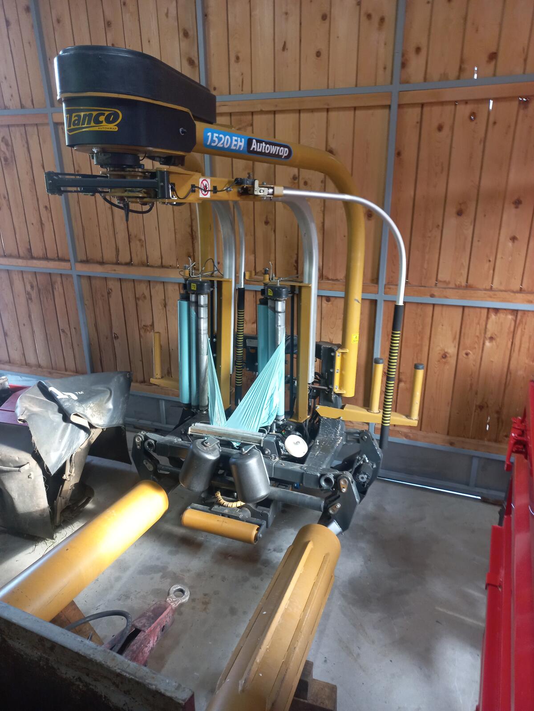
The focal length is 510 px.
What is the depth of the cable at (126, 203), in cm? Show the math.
Opposite edges: (100, 196), (154, 205)
Real size ≈ 21.6 cm
Size in the image = √((154 - 100)² + (205 - 196)²) = 55 px
Distance = focal length · real size / size in the image = 510 · 21.6 / 55 = 200.3 cm
